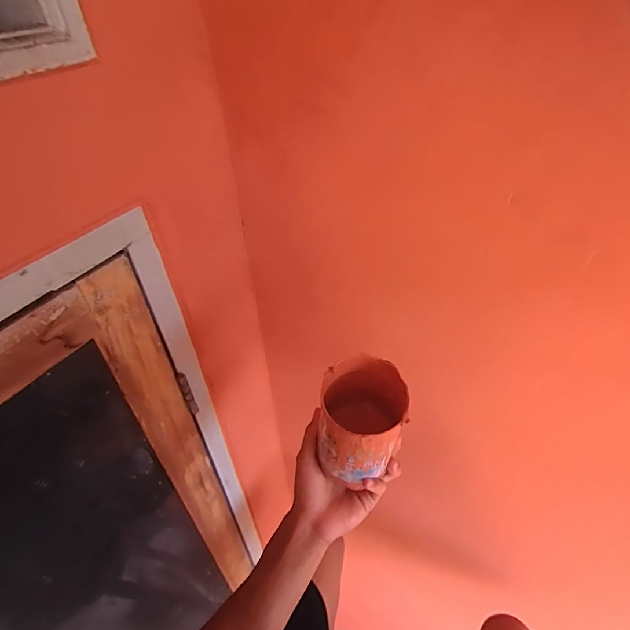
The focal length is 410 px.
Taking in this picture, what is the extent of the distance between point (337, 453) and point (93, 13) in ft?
1.432

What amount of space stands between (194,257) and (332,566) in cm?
57.4

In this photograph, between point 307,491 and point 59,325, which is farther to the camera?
point 307,491

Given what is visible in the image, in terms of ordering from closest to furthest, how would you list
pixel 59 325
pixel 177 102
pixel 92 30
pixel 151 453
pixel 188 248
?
1. pixel 92 30
2. pixel 59 325
3. pixel 177 102
4. pixel 188 248
5. pixel 151 453

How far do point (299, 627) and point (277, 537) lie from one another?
0.392 meters

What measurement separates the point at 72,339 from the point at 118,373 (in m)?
0.085

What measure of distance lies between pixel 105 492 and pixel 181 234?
1.135 feet

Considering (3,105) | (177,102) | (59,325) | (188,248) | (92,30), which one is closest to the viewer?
(3,105)

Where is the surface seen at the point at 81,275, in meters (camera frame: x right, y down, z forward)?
(-0.223, -0.037, 0.393)

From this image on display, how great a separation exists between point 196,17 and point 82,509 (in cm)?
57.3

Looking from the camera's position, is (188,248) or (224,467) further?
(224,467)

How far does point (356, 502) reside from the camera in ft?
1.495

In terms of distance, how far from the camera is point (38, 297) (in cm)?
36.4

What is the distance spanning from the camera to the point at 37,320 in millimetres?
370

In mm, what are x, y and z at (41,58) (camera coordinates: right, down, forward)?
(-205, -192, 308)

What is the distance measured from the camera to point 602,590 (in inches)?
34.10

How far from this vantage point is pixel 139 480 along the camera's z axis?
57.8 centimetres

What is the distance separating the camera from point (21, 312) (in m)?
0.355

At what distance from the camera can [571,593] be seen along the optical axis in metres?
0.911

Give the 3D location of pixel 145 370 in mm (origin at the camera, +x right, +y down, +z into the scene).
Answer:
(-208, 69, 503)

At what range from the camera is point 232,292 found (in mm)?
601

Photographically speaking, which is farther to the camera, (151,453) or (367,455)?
(151,453)

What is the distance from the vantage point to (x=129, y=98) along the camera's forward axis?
15.44 inches
